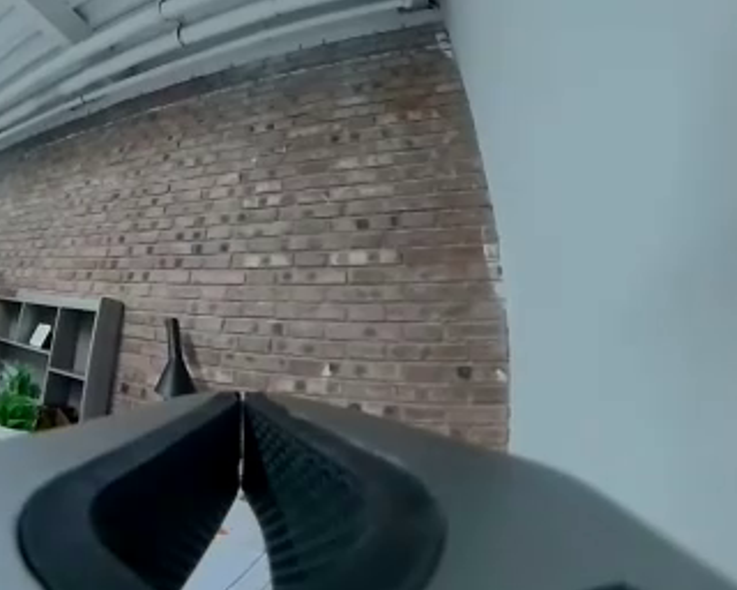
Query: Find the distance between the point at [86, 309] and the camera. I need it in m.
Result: about 1.10 m
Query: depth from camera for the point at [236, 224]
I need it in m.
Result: about 1.23 m
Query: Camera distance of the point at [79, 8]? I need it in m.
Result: about 1.06 m
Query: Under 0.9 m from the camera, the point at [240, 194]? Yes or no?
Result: no
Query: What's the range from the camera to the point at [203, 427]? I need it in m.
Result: about 0.08 m
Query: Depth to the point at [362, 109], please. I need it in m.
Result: about 1.26 m
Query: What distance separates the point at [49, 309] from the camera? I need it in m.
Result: about 1.21 m
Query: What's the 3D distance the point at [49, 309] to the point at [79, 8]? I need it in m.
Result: about 1.77 m
